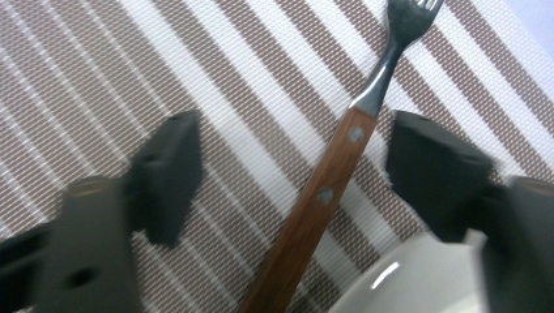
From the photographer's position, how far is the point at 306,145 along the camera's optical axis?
120 millimetres

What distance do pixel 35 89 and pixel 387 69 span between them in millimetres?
145

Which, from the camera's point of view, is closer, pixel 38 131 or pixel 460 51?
pixel 38 131

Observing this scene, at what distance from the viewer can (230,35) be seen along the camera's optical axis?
12.1cm

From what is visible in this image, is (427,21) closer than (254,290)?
No

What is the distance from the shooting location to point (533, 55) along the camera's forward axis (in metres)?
0.137

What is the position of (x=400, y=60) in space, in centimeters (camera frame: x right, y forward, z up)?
(5.6, 12.9, 4.4)

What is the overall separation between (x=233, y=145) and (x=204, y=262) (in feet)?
0.157

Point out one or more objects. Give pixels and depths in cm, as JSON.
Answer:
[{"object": "wooden handle", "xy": [327, 189], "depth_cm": 10.1}]

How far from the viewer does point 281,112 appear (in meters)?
0.121

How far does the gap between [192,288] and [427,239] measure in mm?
99

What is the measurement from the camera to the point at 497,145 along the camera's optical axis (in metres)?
0.130

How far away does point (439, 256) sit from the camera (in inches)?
4.67

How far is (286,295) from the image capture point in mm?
97

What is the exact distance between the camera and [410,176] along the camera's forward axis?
0.088m

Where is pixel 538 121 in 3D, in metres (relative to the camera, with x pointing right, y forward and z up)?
(0.124, 0.134, 0.017)

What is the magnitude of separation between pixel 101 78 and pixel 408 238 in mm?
144
